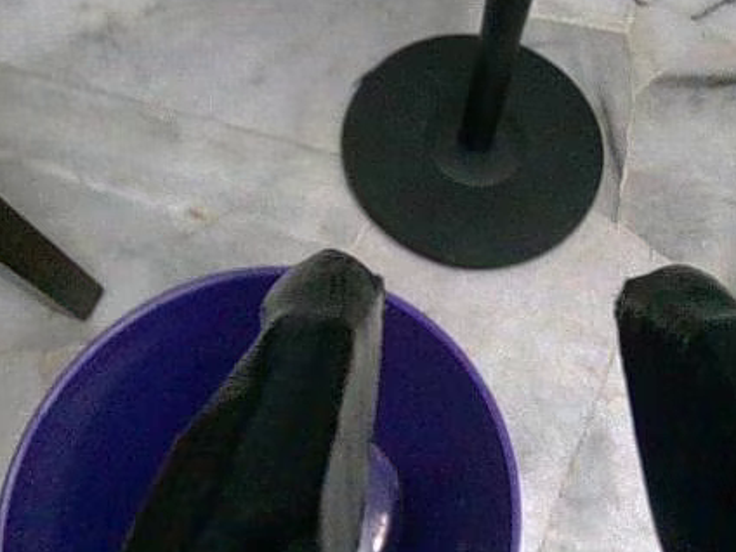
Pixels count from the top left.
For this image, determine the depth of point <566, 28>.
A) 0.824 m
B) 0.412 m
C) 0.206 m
A) 0.824 m
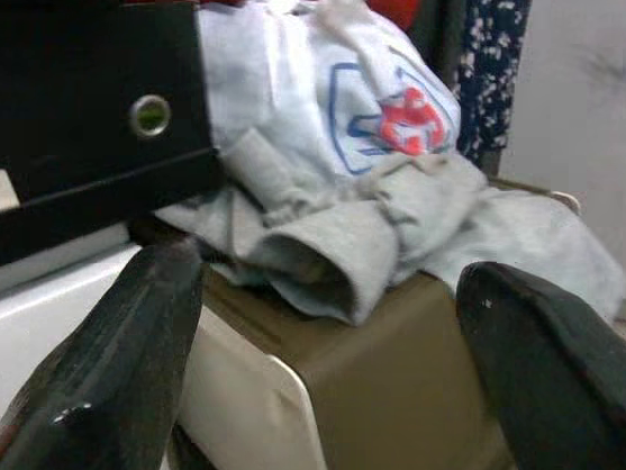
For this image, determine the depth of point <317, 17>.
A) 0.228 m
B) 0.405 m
B) 0.405 m
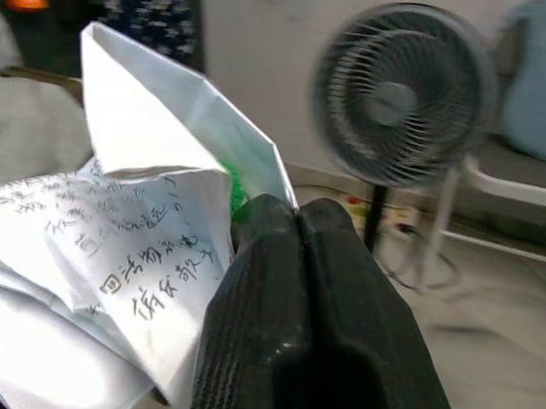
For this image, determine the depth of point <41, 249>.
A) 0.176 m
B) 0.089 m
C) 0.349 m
B) 0.089 m
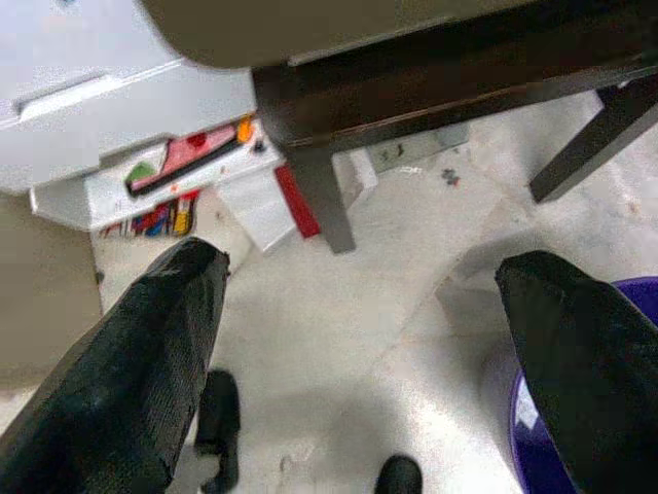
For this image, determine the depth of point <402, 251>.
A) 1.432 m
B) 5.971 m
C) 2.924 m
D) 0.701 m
D) 0.701 m
